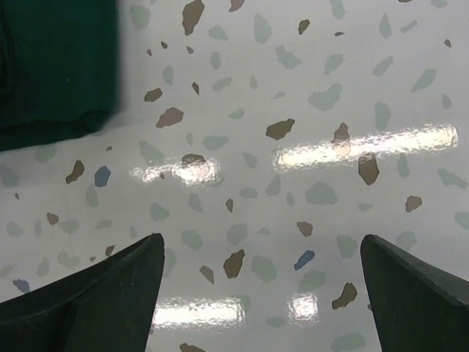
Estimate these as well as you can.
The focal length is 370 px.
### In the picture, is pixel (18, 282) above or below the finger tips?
below

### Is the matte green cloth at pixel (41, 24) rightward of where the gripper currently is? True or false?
false

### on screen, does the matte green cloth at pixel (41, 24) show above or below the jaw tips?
above

